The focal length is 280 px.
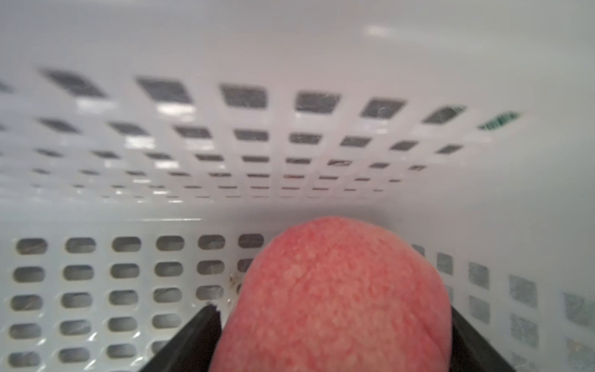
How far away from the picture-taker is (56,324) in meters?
0.120

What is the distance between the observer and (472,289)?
0.298 ft

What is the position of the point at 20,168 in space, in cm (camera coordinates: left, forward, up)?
(6.6, 7.4, 0.4)

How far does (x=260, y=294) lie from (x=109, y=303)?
7.9 centimetres

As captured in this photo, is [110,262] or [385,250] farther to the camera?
[110,262]

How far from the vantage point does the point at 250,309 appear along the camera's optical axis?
77 millimetres

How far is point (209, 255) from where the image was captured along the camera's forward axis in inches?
4.88

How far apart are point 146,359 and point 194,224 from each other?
0.052 m

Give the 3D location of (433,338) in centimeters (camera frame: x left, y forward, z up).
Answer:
(-3.5, 7.0, -3.6)

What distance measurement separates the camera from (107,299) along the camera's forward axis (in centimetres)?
12.1

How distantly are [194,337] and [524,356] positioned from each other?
0.310 ft

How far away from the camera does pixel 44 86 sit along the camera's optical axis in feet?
0.145

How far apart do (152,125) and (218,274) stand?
85 mm

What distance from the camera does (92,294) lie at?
12.0 cm

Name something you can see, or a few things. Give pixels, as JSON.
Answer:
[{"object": "white perforated basket", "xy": [313, 32]}]

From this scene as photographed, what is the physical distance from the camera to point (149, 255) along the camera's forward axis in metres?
0.122

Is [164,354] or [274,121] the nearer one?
[274,121]

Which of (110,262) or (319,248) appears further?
(110,262)
